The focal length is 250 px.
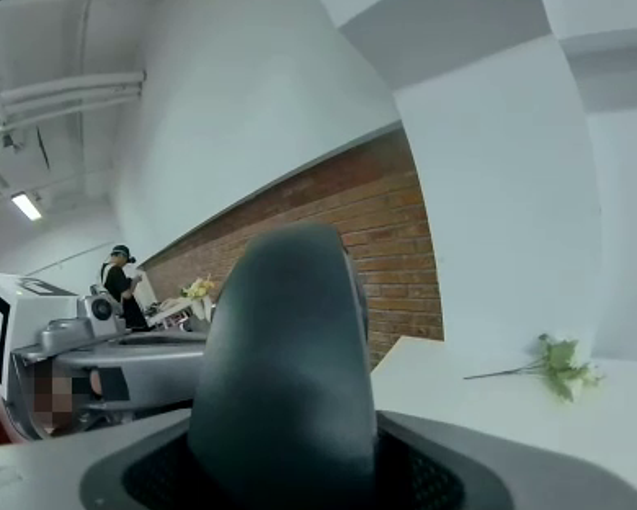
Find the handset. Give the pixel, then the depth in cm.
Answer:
(280, 370), 6.8 cm

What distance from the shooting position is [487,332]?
0.60 meters

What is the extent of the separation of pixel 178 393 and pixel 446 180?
0.67 m

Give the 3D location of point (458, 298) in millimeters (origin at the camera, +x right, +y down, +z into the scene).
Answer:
(390, 111, 638)

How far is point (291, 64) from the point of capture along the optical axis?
788mm

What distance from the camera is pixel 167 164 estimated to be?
1.66m

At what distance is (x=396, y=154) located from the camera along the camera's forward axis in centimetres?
81.7

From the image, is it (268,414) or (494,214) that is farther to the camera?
(494,214)

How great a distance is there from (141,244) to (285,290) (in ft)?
12.94

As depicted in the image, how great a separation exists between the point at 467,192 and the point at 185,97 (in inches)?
60.95

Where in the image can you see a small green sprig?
[562,363]

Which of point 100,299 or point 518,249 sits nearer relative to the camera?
point 100,299

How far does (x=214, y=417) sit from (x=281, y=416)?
2.1cm

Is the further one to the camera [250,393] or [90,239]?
[90,239]

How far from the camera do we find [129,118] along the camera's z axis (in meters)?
1.95

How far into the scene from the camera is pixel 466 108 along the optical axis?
494 mm

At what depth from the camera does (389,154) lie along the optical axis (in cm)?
83.2

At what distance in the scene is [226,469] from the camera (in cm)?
5.1

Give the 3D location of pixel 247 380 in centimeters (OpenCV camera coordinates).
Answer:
(-2.1, 3.8, 6.6)
